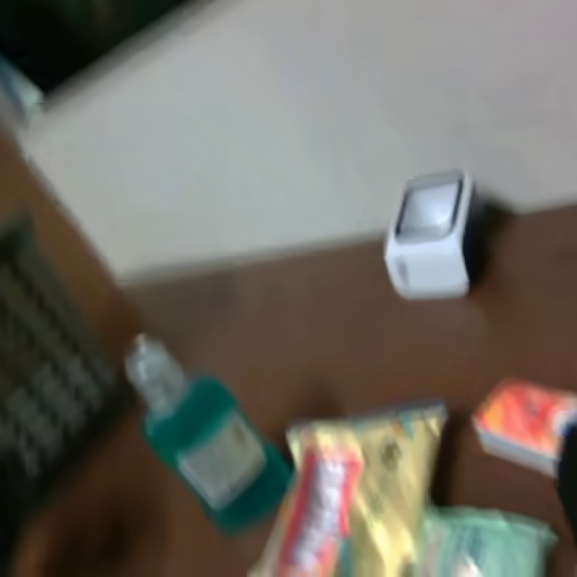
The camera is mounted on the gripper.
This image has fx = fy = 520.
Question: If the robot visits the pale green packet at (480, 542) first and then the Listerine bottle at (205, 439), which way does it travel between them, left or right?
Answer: Left

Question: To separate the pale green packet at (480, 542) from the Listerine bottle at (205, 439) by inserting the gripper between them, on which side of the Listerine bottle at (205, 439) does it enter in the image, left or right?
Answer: Right

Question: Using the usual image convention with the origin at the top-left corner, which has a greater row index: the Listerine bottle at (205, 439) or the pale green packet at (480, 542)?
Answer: The pale green packet

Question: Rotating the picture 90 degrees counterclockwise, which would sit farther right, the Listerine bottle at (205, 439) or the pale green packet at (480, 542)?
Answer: The pale green packet

